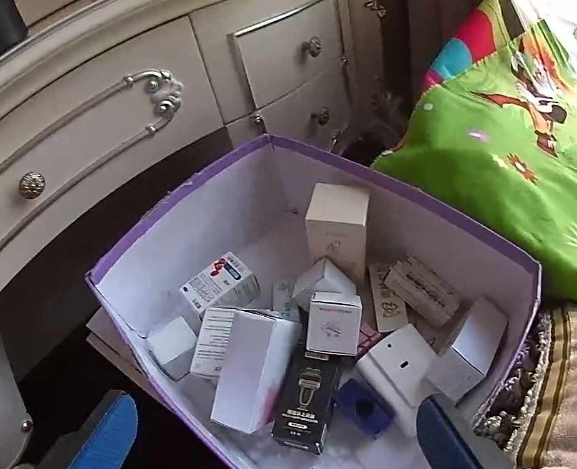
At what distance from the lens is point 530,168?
310mm

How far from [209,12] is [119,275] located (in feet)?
0.94

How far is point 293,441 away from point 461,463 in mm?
220

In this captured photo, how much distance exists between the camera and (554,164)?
0.32 meters

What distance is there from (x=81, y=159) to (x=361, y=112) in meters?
0.48

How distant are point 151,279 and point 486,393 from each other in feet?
1.04

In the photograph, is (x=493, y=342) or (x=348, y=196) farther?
(x=348, y=196)

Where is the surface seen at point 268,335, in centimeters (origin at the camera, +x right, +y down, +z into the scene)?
(-1.4, 7.1, 26.4)

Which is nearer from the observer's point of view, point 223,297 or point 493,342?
point 493,342

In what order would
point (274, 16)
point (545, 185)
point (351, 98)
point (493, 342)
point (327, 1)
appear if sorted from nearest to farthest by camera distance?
point (493, 342) → point (545, 185) → point (274, 16) → point (327, 1) → point (351, 98)

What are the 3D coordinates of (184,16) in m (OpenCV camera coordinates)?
(-0.103, -0.229, 0.343)

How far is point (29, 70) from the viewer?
0.813 feet

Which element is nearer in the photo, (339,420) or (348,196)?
(339,420)

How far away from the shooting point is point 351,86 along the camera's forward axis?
1.974 ft

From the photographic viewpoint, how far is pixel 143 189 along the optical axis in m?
0.43

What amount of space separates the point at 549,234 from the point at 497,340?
9.4 cm

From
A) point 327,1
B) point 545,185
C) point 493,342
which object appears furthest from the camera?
point 327,1

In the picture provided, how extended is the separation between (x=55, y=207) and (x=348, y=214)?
29.6 centimetres

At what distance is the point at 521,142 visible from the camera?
332 mm

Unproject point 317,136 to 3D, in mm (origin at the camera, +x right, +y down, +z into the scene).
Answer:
(44, -149, 568)

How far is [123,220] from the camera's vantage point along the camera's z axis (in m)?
0.43

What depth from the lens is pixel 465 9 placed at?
1.635 ft

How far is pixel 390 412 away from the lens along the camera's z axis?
273mm
